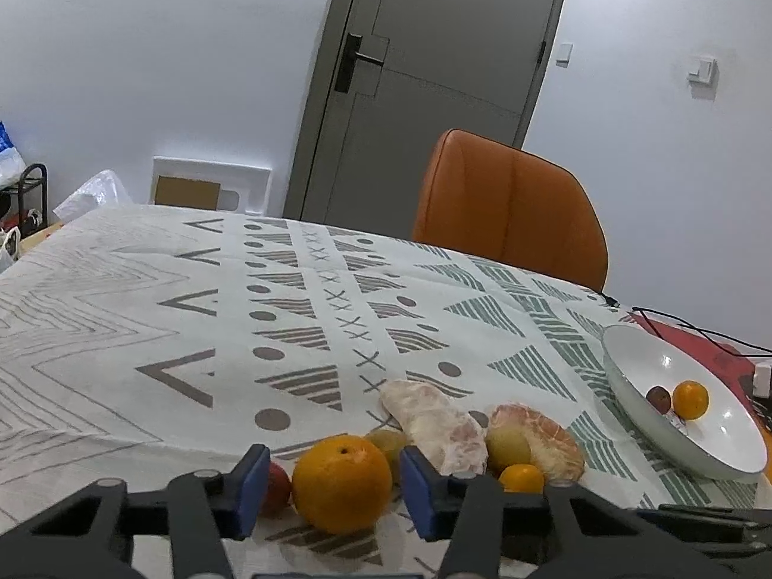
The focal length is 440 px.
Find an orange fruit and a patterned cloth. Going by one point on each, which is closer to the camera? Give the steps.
Orange fruit: at (343, 478), depth ≈ 16.3 cm
Patterned cloth: at (151, 343), depth ≈ 24.3 cm
Comparison: 16.3 < 24.3
Closer to the camera: orange fruit
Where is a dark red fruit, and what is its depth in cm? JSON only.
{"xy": [280, 480], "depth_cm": 17.0}
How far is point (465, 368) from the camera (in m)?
0.304
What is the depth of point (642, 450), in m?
0.269
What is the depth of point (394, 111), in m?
1.465
